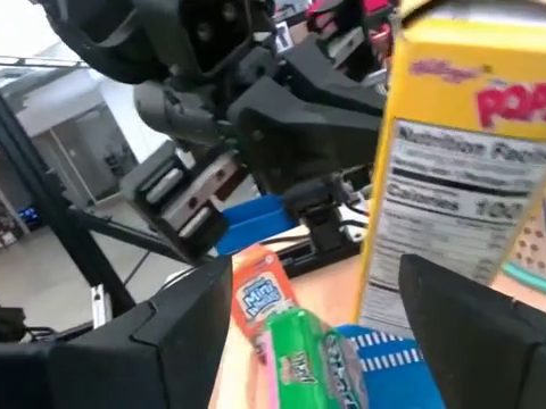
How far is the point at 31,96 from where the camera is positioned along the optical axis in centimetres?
458.0

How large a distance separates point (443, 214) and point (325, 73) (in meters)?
0.11

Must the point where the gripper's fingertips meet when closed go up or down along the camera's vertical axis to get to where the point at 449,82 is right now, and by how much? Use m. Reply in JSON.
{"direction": "up", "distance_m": 0.045}

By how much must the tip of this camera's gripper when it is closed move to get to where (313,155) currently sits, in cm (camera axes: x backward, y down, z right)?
(-7.3, -4.4, 0.8)

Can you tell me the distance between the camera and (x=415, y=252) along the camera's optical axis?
4.28 inches

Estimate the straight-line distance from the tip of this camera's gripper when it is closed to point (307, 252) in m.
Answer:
0.50

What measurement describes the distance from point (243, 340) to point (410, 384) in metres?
0.23

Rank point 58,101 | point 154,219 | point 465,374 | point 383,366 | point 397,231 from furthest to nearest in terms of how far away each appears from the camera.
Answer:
point 58,101
point 383,366
point 154,219
point 397,231
point 465,374

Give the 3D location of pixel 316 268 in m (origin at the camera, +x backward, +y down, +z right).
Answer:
(-0.575, 0.101, 0.069)

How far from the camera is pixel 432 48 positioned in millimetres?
75

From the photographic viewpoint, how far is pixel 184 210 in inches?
7.04

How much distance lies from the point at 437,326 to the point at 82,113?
5453 mm

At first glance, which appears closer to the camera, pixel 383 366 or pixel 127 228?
pixel 383 366

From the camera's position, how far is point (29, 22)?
4032mm

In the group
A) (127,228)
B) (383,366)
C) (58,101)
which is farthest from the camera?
(58,101)

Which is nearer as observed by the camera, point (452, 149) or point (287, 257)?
point (452, 149)

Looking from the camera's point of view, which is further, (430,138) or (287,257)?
(287,257)

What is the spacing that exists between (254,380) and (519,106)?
408 mm

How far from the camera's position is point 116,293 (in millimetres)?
596

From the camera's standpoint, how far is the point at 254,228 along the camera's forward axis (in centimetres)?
217.8

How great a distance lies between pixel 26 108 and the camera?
15.092ft

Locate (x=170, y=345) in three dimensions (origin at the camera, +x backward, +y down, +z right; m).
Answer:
(-0.061, 0.024, -0.017)

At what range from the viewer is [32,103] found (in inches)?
181.19

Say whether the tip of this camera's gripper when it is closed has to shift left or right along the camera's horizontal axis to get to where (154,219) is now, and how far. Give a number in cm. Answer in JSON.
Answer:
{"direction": "left", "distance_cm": 6.8}

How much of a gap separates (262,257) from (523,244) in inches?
10.68

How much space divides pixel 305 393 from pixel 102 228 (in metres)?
0.44

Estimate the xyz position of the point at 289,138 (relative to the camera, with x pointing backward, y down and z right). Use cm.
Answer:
(-17.8, -3.2, 0.8)
